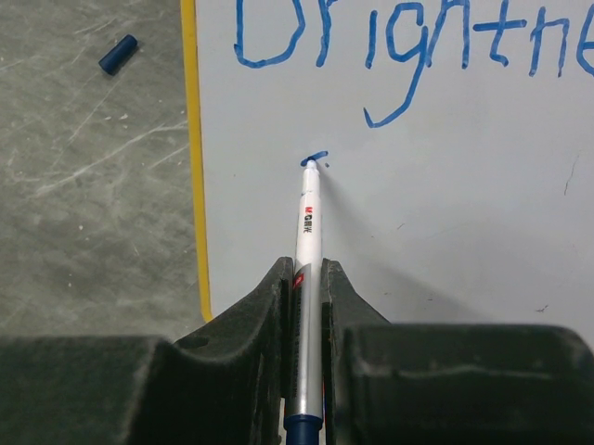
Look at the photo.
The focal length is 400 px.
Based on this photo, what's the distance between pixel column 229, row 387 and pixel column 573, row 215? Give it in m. 0.218 metres
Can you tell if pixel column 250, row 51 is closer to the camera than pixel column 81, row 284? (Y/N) Y
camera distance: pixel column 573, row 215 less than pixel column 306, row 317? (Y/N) N
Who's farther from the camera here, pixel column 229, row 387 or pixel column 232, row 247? Pixel column 232, row 247
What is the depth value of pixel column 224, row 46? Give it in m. 0.178 metres
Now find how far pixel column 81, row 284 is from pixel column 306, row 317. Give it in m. 0.247 metres
